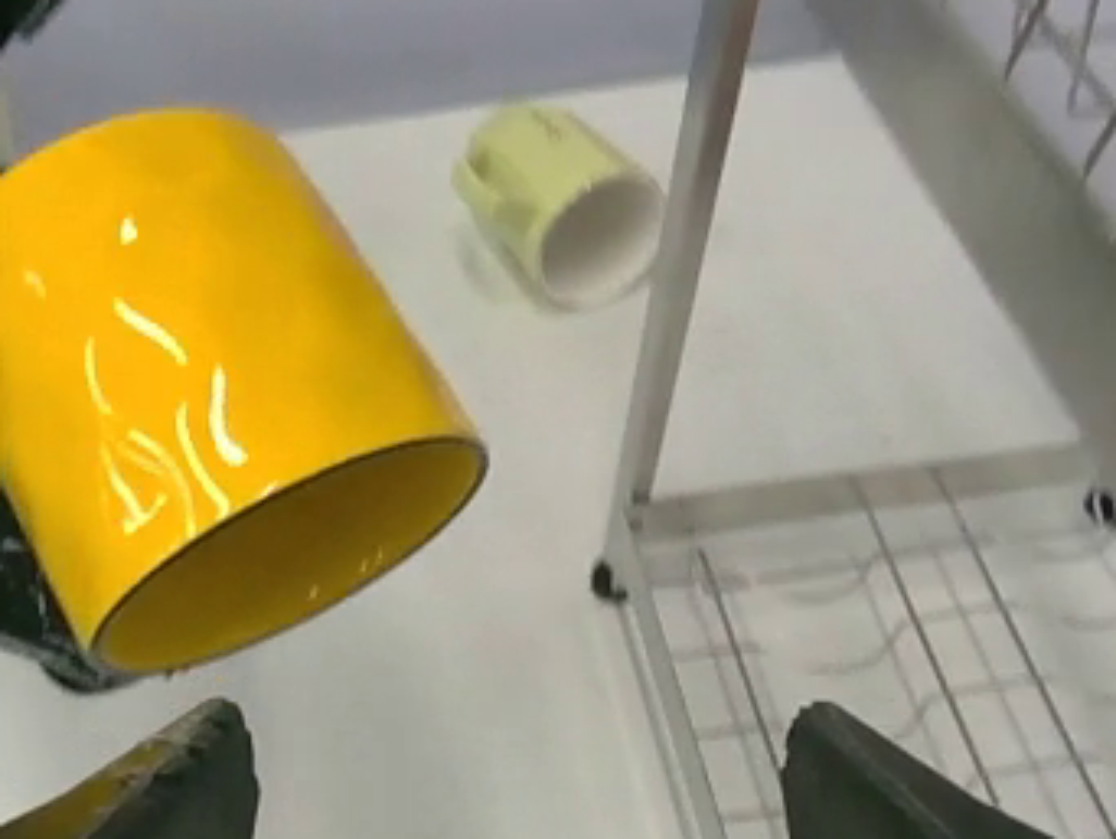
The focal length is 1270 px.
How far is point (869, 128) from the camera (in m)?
0.841
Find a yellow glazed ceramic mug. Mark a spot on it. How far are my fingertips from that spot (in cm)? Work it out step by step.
Where the fingertips would meet: at (521, 731), depth: about 14.9 cm
Yellow glazed ceramic mug: at (220, 426), depth: about 21.2 cm
Forward = object depth - fingertip depth = 21.2 - 14.9 = 6.3 cm
Right of the fingertips: about -5.1 cm
Down from the fingertips: about -4.3 cm
Total distance = sqrt(forward^2 + right^2 + down^2) = sqrt(6.3^2 + (-5.1)^2 + (-4.3)^2) = 9.2 cm
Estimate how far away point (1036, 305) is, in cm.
21.8
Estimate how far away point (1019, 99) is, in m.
0.217
